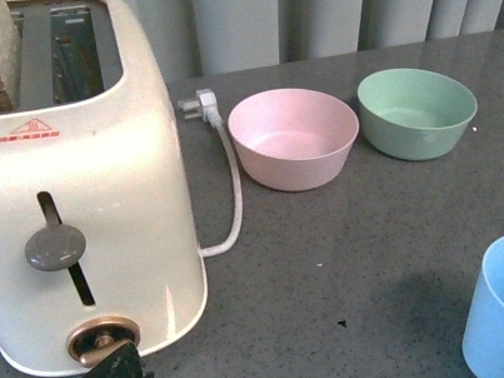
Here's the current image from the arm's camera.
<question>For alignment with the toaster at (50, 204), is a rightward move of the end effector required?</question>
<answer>No.</answer>
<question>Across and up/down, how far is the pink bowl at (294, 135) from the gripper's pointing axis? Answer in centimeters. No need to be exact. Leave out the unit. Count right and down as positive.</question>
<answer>-1, 9</answer>
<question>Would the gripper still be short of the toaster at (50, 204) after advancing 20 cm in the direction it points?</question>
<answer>No.</answer>
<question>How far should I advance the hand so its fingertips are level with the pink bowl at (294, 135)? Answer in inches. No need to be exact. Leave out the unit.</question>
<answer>16</answer>
